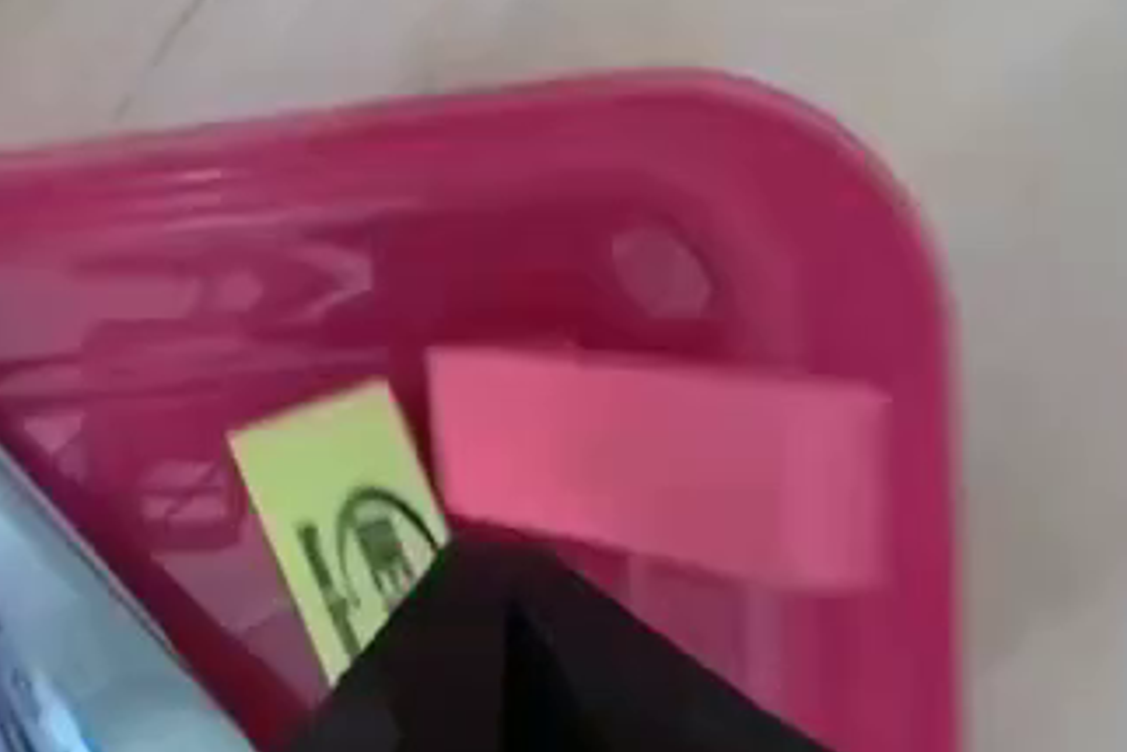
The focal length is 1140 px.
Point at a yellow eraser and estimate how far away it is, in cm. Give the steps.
Position in the image: (330, 459)
Edge pixels: (279, 557), (431, 494)
Size in pixels = √((431 − 279)² + (557 − 494)²) = 165 px
True size ≈ 1.9 cm
Distance from the camera = focal length × true size ÷ size in pixels = 1140 × 1.9 ÷ 165 = 13.1 cm
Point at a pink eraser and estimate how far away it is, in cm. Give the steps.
Position in the image: (694, 463)
Edge pixels: (436, 441), (885, 491)
Size in pixels = √((885 − 436)² + (491 − 441)²) = 452 px
True size ≈ 4.6 cm
Distance from the camera = focal length × true size ÷ size in pixels = 1140 × 4.6 ÷ 452 = 11.6 cm
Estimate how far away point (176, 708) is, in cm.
13.1
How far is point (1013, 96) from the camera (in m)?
0.125
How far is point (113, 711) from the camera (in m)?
0.131
